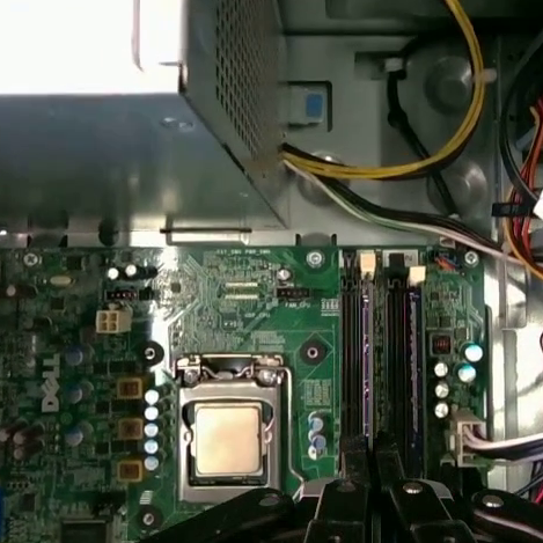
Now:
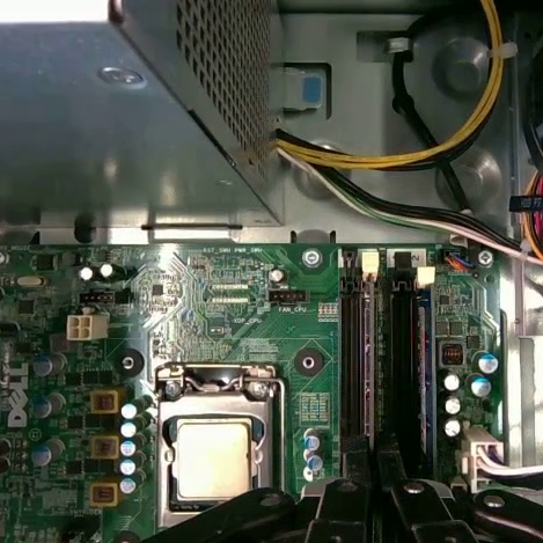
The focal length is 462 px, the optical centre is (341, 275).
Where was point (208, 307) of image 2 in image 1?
[222, 303]
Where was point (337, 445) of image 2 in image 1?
[338, 427]
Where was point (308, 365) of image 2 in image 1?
[312, 355]
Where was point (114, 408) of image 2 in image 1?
[138, 393]
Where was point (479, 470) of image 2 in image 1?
[465, 446]
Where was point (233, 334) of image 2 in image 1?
[244, 327]
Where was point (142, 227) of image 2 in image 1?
[161, 231]
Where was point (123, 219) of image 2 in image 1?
[143, 224]
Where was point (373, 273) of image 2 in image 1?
[370, 272]
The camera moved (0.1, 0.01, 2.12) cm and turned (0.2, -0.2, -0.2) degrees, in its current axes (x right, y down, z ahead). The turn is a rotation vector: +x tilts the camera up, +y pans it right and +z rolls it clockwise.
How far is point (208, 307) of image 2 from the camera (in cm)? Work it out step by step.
Same point in image 1: (222, 303)
Lens distortion: small
With the camera's turn undone = (222, 303) rotated by (-0.2, 0.2, 0.2) degrees = (224, 304)
Disparity in x = 224 - 208 = 16 px
Pixels from centre = 224 - 341 = -117 px
Depth = (focal length * move right - pixels from centre * move ahead) / disparity = (462 * 0.1 - (-117) * 2.12) / 16 = (46.2 - (-248.04)) / 16 = 294.24 / 16 = 18.4 cm
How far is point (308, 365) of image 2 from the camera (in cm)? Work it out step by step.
Same point in image 1: (312, 355)
Lens distortion: small
With the camera's turn undone = (312, 355) rotated by (-0.2, 0.2, 0.2) degrees = (313, 357)
Disparity in y = 357 - 365 = -8 px, too small to triangulate
Depth: about 18.9 cm
